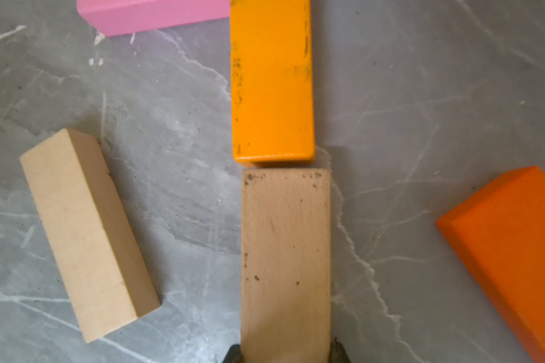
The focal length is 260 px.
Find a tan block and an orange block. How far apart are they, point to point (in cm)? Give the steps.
Tan block: pixel (284, 258), depth ≈ 8.3 cm
Orange block: pixel (270, 69), depth ≈ 8.9 cm
Difference across the image ≈ 5.9 cm
Depth difference = 8.9 - 8.3 = 0.6 cm
Total distance = √(difference across the image² + depth difference²) = √(5.9² + 0.6²) = 5.9 cm
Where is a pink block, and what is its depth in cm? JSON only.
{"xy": [155, 3], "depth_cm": 9.9}
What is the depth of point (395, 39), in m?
0.097
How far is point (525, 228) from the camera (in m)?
0.077
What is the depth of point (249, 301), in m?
0.084
